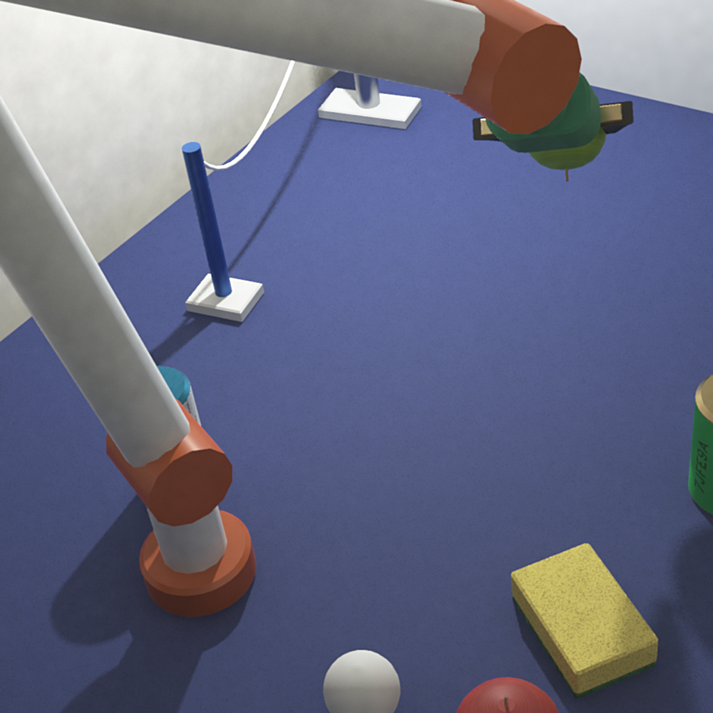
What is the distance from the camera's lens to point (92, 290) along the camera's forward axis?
0.859 m

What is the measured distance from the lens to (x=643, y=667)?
97.9cm

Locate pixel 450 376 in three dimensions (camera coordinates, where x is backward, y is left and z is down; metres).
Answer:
(-1.252, -0.090, 0.019)

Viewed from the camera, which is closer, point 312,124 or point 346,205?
point 346,205

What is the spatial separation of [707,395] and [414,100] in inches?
27.79

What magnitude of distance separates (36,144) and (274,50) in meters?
0.694

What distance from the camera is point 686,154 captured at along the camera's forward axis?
1490 millimetres

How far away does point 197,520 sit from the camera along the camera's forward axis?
100.6cm

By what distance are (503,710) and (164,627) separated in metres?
0.310

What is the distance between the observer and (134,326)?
1.365 meters

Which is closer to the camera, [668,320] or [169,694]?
[169,694]

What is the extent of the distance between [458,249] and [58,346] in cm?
61.6

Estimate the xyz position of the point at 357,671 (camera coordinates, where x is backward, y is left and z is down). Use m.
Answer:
(-0.943, -0.001, 0.227)

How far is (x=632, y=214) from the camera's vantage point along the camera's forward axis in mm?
1415

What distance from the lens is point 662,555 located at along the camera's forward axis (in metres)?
1.063

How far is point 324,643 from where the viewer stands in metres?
1.034

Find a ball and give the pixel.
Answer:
(361, 684)
